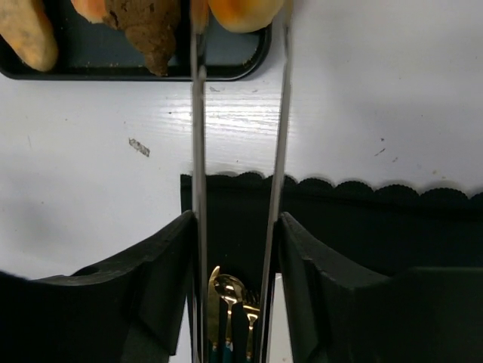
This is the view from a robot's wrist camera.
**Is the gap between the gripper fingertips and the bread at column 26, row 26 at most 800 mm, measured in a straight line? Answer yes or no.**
Yes.

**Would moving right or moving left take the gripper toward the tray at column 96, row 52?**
left

